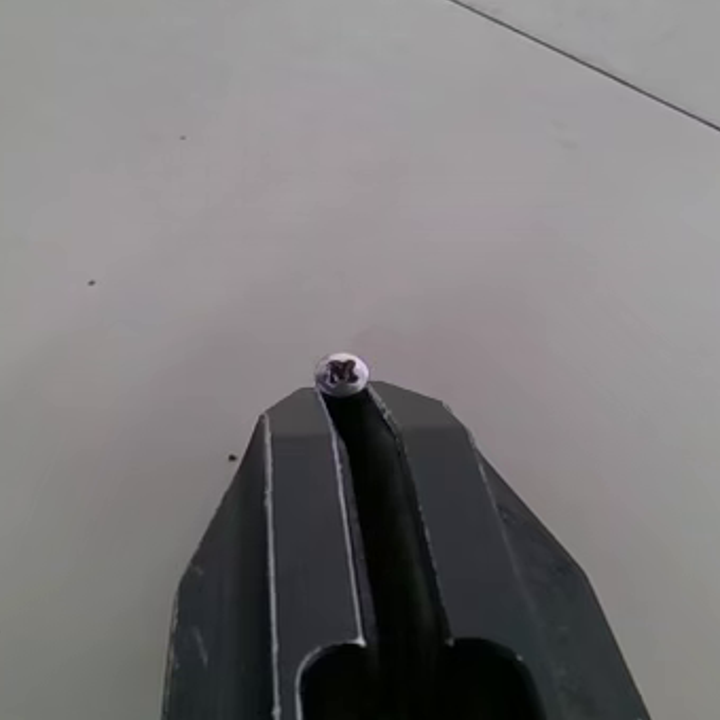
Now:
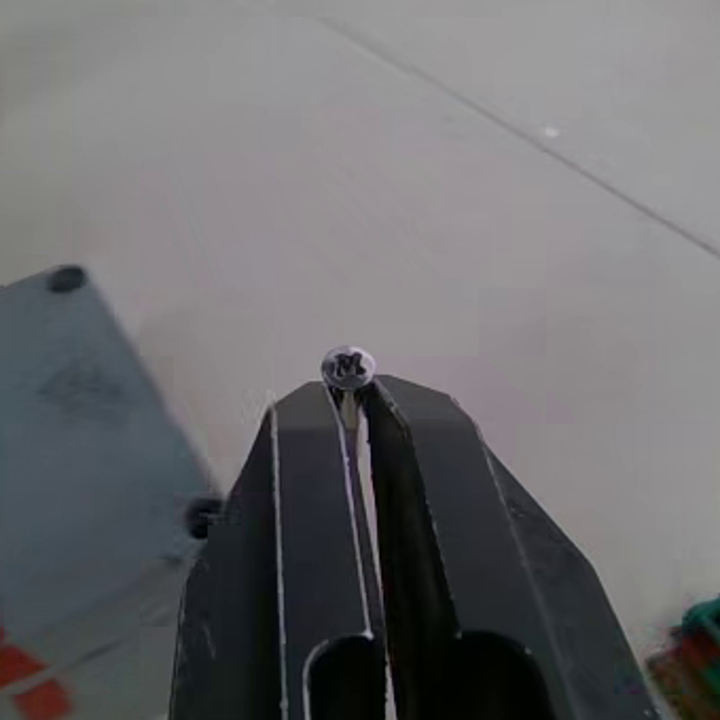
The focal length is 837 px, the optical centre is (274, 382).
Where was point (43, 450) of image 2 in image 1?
out of view
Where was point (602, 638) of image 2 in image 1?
on the gripper
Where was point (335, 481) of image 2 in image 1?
on the gripper
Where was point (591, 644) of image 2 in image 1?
on the gripper
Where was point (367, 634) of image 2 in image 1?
on the gripper
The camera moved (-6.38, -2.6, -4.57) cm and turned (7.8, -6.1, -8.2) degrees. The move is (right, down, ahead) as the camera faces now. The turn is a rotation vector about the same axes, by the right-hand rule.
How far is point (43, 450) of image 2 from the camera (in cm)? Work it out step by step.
Match in image 1: out of view, so can't triangulate
Estimated depth: about 14.4 cm
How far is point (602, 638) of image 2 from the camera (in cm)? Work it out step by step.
Match in image 1: it moves with the camera, so can't triangulate
Estimated depth: about 6.2 cm
